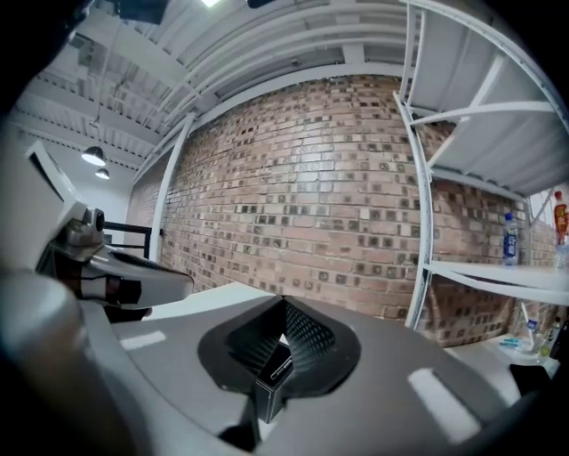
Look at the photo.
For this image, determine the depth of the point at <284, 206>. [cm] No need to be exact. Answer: 72 cm.
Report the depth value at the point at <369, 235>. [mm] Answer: 546 mm.
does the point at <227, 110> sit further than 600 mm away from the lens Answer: Yep.
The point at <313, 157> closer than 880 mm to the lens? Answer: Yep.
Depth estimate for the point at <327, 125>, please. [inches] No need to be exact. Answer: 27 in.
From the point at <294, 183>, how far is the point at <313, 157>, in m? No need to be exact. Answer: 0.19 m.
